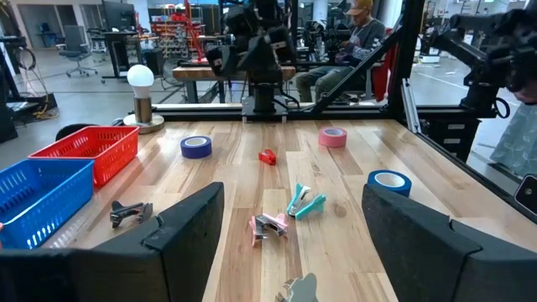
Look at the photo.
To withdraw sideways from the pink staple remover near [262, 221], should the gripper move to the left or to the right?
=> right
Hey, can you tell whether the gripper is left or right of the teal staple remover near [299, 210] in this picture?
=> left
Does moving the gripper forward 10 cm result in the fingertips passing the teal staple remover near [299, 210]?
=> no
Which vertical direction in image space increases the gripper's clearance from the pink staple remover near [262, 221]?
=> up
